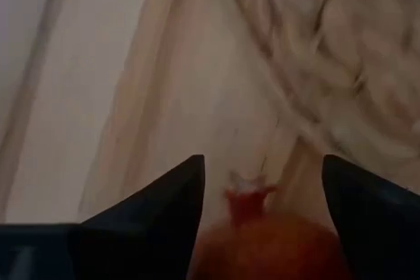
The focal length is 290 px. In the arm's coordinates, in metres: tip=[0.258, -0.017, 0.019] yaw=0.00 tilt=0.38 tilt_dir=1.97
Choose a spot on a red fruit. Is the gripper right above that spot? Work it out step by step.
Red fruit: pixel (267, 244)
Where the gripper would land: (273, 159)
Error right in the image ≈ -0.002 m
Error up in the image ≈ -0.039 m
Image right, in the arm's axes = (cos(yaw), sin(yaw)) = (cos(0.00), sin(0.00)) = (1.000, 0.000)
Image up, in the arm's axes = (-sin(yaw), cos(yaw)) = (0.000, 1.000)
Move = error right * image right + error up * image up = -0.002 * (1.000, 0.000) + (-0.039) * (0.000, 1.000) = (-0.002, -0.039) m
New position = tip + move = (0.258, -0.017) + (-0.002, -0.039) = (0.256, -0.056) m
Length of the move = sqrt((-0.002)^2 + (-0.039)^2) = 0.039 m
Lined up (within 0.02 m)? 0.039 >= 0.02, so no
